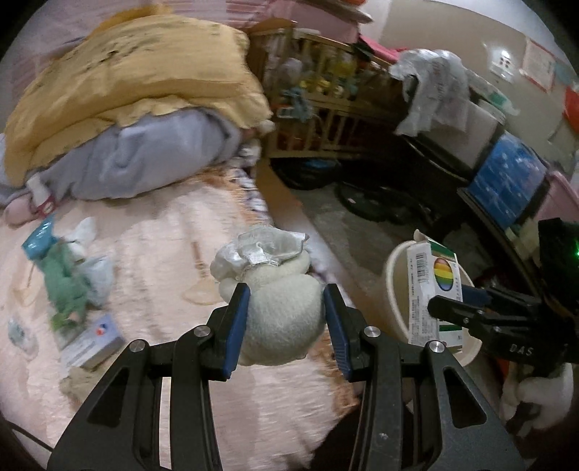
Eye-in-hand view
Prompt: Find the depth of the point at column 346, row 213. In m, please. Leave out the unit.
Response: 1.178

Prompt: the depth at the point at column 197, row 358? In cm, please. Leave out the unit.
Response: 6.2

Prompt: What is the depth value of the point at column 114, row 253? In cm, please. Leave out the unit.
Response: 26.9

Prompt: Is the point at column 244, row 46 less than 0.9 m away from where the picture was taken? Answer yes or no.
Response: yes

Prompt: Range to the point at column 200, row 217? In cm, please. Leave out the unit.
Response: 33.0

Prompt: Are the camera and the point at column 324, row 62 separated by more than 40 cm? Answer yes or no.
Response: yes

